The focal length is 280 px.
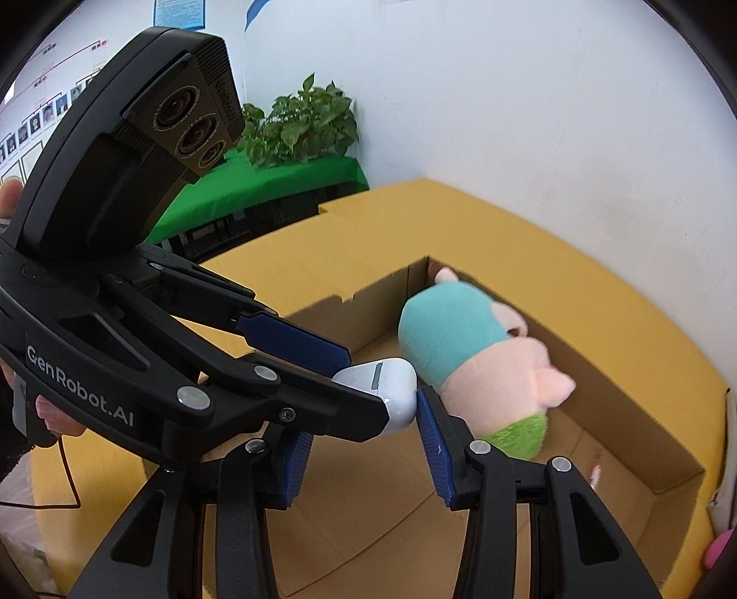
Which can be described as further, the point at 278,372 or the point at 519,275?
the point at 519,275

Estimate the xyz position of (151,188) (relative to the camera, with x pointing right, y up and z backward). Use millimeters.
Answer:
(-76, 46, -72)

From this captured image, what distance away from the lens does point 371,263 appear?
0.45 metres

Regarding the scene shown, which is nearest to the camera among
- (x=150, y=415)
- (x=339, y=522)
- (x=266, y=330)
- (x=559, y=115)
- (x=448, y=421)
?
(x=150, y=415)

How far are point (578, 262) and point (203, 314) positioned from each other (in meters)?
0.66

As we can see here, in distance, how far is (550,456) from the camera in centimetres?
21.2

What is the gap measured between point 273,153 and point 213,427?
116.3cm

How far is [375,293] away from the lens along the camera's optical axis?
28.7 centimetres

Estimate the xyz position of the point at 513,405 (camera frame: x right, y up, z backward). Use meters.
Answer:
(0.108, -0.064, -0.180)

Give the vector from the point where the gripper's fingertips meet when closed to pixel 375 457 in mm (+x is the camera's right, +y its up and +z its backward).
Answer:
(8, -87, -100)

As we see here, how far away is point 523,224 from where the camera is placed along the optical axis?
0.59m

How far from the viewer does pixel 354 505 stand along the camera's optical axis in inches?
7.82

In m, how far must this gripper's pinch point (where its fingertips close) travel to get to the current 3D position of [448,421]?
0.05

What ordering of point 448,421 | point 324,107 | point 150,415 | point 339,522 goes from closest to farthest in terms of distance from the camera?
point 150,415, point 448,421, point 339,522, point 324,107

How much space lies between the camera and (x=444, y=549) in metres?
0.17

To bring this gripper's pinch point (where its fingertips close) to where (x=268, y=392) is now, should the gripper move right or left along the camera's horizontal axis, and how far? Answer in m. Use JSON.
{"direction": "left", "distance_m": 0.024}

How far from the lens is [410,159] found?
80.4 centimetres

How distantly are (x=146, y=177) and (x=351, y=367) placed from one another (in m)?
0.12

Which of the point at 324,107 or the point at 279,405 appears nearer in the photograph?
the point at 279,405

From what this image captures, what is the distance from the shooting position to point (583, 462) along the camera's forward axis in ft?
0.65

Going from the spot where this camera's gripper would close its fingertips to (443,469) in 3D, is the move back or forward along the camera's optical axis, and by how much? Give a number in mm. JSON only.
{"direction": "back", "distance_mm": 57}

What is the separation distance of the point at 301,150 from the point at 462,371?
996mm

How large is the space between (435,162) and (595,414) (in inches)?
30.51

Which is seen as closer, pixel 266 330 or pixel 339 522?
pixel 266 330

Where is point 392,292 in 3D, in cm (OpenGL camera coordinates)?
(3.0, 2.6, -30.3)

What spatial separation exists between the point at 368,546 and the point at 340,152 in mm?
1111

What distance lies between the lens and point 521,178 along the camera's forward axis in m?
0.56
